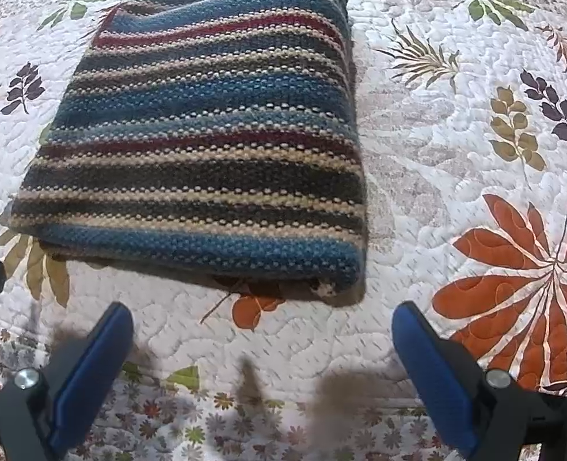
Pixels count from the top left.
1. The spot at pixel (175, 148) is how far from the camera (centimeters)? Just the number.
19.9
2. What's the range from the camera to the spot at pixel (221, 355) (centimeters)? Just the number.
22.0
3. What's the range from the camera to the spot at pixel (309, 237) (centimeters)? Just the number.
18.3
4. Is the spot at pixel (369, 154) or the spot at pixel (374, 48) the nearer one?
spot at pixel (369, 154)
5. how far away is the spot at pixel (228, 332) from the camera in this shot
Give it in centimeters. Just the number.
22.5
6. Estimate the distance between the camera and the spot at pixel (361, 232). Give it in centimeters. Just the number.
19.2
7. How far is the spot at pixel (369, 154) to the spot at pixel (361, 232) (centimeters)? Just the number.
9.4
